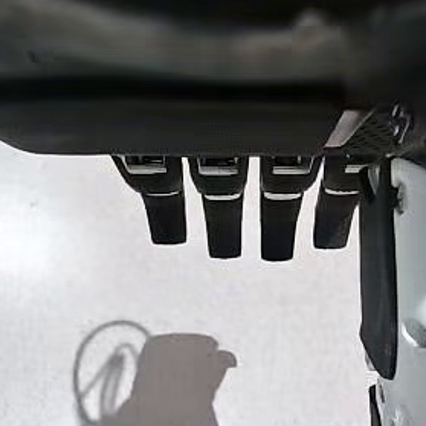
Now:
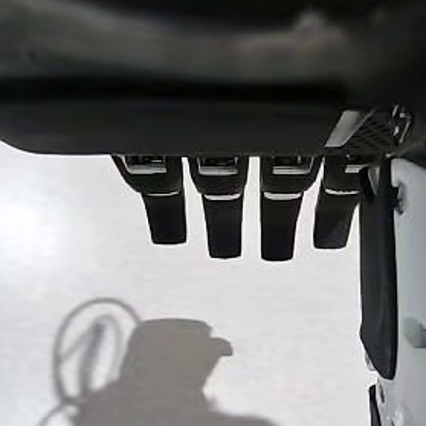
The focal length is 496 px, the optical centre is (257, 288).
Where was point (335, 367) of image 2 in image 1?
[313, 356]
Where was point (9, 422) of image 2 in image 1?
[5, 421]
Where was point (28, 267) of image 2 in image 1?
[16, 275]
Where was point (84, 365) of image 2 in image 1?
[74, 365]
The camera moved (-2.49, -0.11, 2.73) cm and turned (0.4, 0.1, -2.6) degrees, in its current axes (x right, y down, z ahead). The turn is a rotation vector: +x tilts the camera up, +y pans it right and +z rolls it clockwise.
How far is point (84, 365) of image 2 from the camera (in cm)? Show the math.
Same point in image 1: (74, 365)
Lens distortion: small
Corrected for the turn = (74, 365) rotated by (-0.4, -0.1, 2.6) degrees = (69, 360)
Disparity in x = 69 - 84 = -15 px
Pixels from centre = 69 - 257 = -188 px
Depth = (focal length · move right - pixels from centre · move ahead) / disparity = (496 · (-2.49) - (-188) · 2.73) / (-15) = (-1235.04 - (-513.24)) / (-15) = -721.8 / (-15) = 48.1 cm
